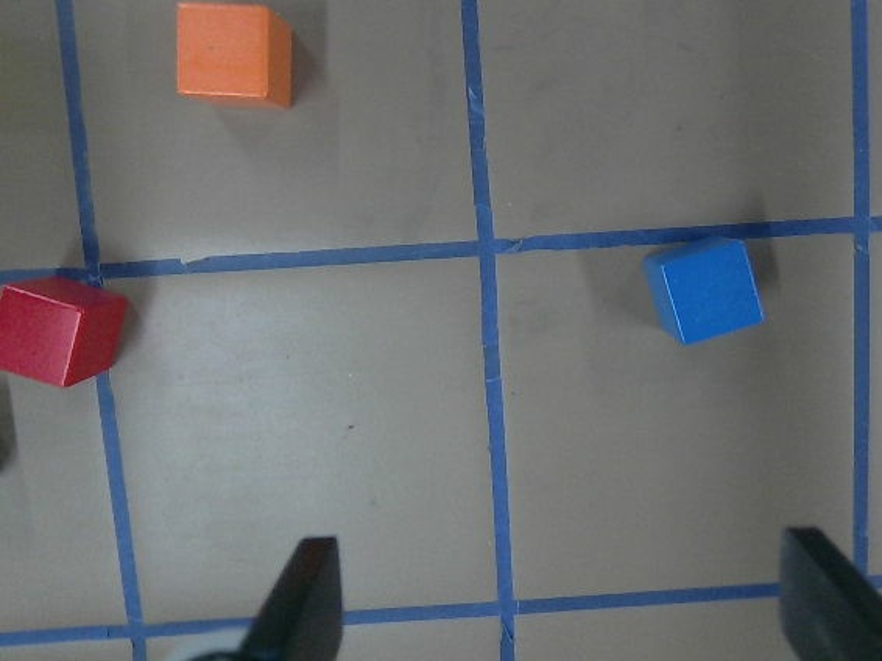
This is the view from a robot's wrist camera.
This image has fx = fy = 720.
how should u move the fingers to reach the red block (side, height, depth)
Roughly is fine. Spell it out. Left: two hundred sixty-one millimetres, up: nine millimetres, forward: two hundred forty-eight millimetres.
